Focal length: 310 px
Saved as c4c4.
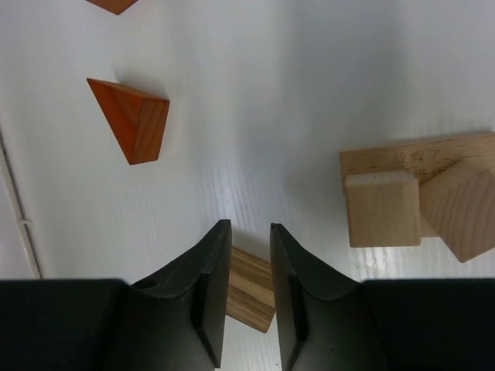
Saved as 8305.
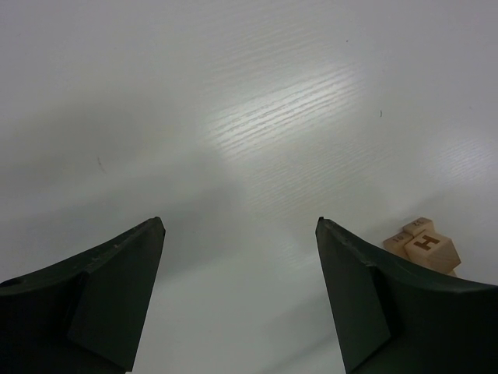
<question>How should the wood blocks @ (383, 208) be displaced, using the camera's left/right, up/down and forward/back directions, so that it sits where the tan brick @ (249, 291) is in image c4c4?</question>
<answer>left 0.059 m; down 0.051 m; forward 0.045 m</answer>
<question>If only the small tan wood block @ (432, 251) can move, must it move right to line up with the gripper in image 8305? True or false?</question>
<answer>false</answer>
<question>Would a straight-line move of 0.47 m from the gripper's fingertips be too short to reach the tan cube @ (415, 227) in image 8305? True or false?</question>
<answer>false</answer>
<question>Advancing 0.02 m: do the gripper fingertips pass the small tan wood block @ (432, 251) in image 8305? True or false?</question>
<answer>false</answer>
